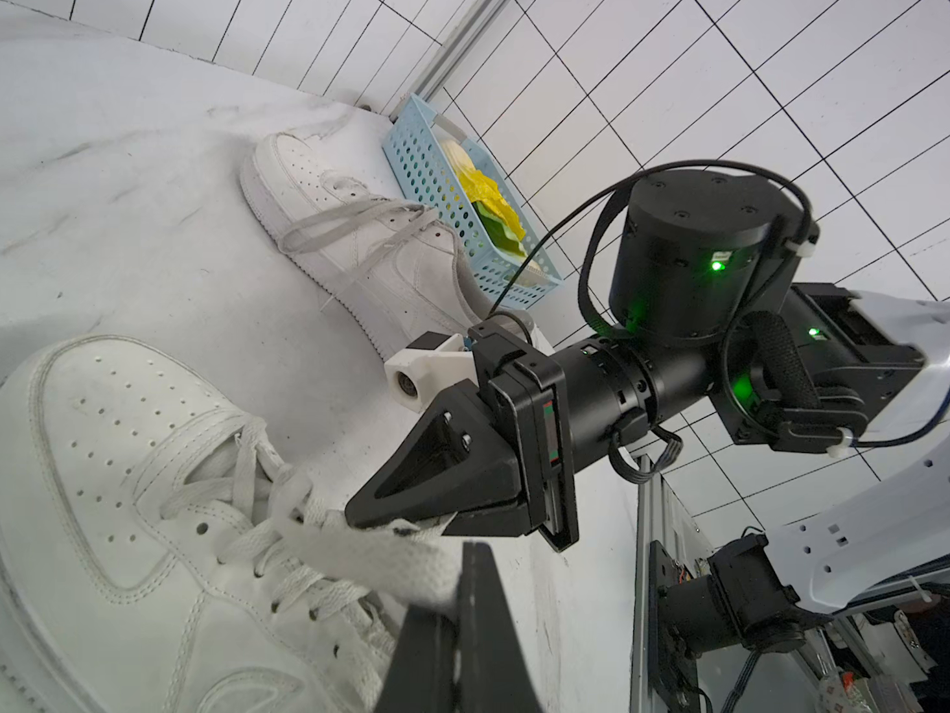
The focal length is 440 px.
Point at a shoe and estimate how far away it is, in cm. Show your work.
Position in the image: (373, 247)
Endpoints: (316, 282), (404, 199)
Size in pixels = sqrt((404 - 316)**2 + (282 - 199)**2) = 121 px
True size ~ 9.7 cm
Depth = focal length * true size / size in pixels = 440 * 9.7 / 121 = 35.3 cm
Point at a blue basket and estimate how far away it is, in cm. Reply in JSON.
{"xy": [417, 157], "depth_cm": 58.2}
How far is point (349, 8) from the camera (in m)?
0.525
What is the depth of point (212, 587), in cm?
15.6
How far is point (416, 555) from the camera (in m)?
0.082
